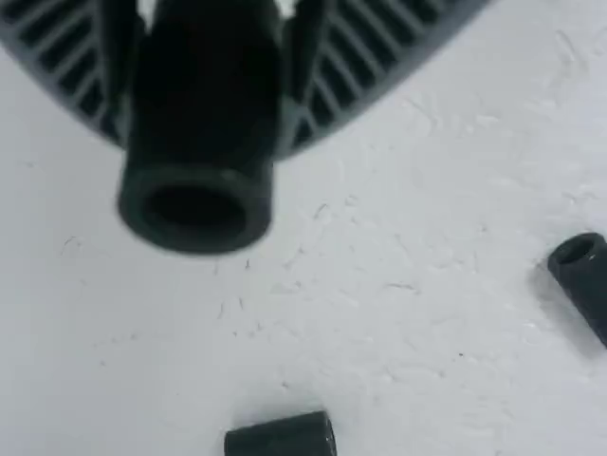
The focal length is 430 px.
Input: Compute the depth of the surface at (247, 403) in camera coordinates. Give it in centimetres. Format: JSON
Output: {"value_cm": 23.0}
